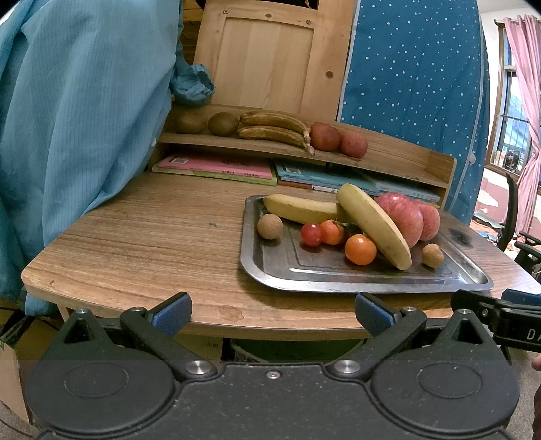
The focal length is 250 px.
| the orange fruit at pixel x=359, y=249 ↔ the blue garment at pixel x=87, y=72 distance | 36.8 cm |
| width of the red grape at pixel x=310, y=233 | 2.2 cm |
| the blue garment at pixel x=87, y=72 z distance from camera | 19.1 cm |
